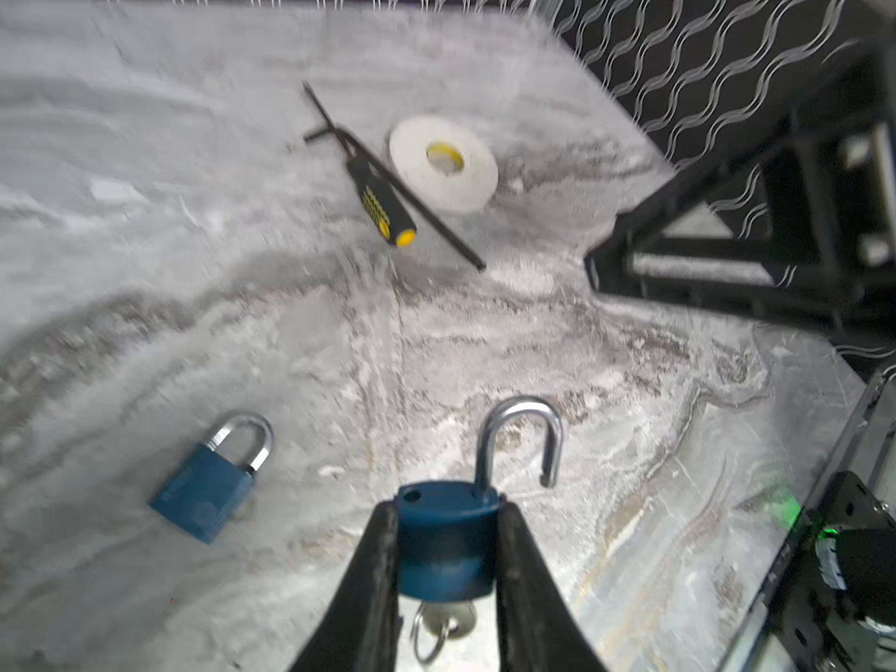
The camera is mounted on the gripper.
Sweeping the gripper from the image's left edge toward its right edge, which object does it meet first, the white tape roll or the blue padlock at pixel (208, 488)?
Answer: the blue padlock
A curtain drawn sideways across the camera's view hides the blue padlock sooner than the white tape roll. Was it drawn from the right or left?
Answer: left
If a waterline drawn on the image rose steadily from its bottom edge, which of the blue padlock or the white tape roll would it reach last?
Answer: the white tape roll
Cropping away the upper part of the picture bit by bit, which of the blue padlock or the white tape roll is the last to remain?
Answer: the blue padlock
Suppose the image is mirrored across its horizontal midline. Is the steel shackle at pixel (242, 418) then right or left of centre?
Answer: left
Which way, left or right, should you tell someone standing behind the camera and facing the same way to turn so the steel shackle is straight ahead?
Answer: left
